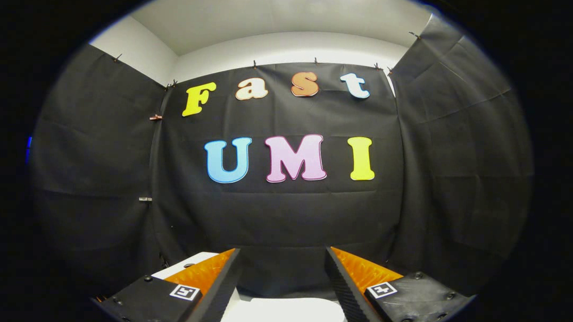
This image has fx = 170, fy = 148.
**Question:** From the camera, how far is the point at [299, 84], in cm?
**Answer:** 130.8 centimetres, roughly.

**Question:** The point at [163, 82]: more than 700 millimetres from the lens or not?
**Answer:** yep

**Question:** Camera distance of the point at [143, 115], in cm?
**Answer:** Estimated at 118.1 centimetres.

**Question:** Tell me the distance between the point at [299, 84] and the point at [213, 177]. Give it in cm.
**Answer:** My estimate is 104.7 centimetres.

